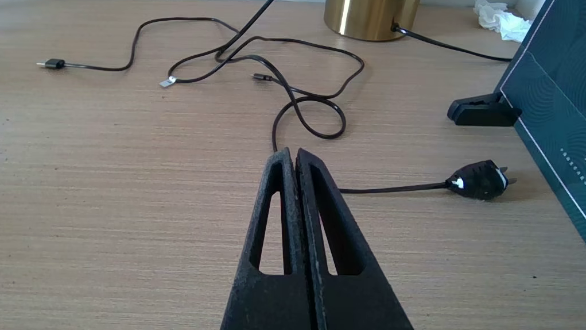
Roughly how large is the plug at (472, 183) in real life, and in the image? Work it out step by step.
Physical size ≈ 4.6 cm
Edge pixels: (450, 190), (504, 174)
Apparent size = √((504 − 450)² + (190 − 174)²) = 56 px
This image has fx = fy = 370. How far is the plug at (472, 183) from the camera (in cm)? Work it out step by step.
Distance from the camera = focal length × physical size ÷ apparent size = 370 × 4.6 ÷ 56 = 30.4 cm
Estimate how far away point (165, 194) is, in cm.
30.7
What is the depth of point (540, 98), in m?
0.34
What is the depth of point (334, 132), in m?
0.36
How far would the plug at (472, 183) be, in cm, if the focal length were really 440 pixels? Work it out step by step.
Distance from the camera = focal length × physical size ÷ apparent size = 440 × 4.6 ÷ 56 = 36.1 cm
